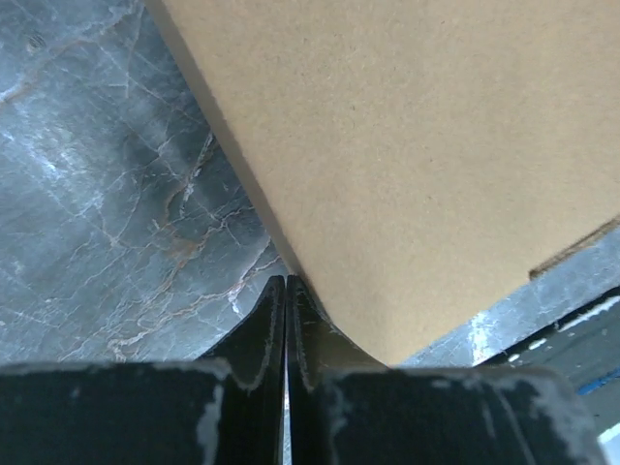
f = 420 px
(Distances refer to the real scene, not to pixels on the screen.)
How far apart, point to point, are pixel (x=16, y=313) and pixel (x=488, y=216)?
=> 15.6 centimetres
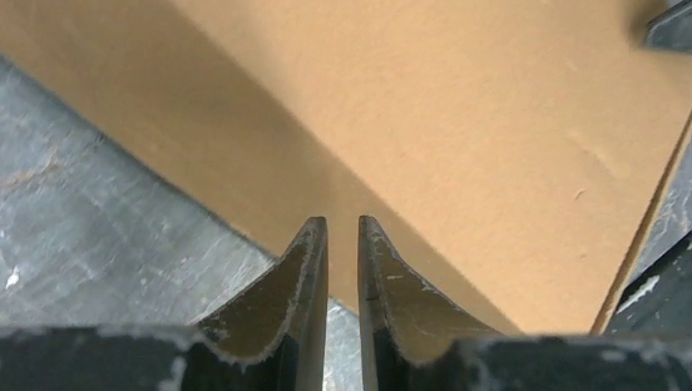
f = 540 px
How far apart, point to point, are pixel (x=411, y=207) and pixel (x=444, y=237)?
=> 1.8 centimetres
